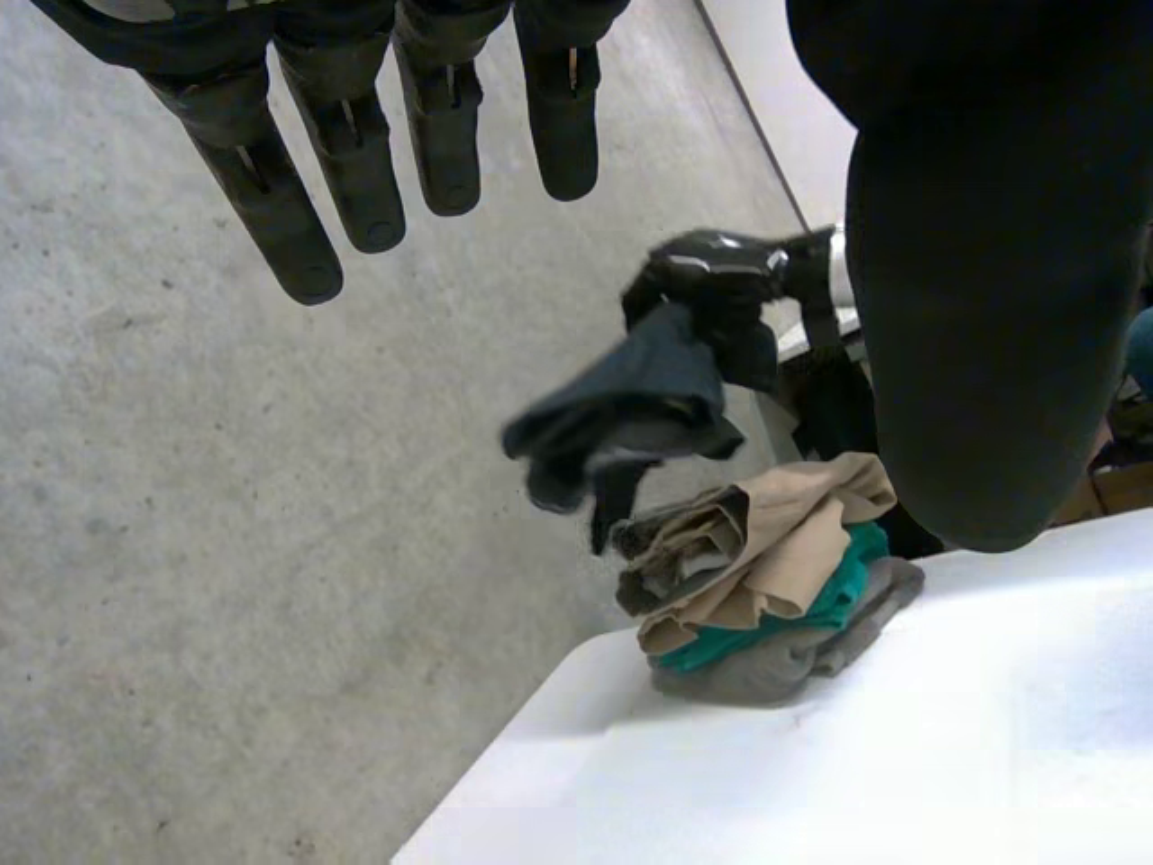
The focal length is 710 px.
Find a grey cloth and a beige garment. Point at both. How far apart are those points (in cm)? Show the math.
Grey cloth: at (775, 667), depth ~ 56.5 cm
Beige garment: at (802, 503), depth ~ 56.2 cm
Difference across the image ~ 13.3 cm
Depth difference = 56.5 - 56.2 = 0.3 cm
Total distance = sqrt(difference across the image**2 + depth difference**2) = sqrt(13.3**2 + 0.3**2) = 13.3 cm
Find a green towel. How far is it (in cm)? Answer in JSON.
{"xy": [831, 611], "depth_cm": 57.4}
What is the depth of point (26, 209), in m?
0.619
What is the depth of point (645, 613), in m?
0.636
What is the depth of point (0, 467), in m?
0.544
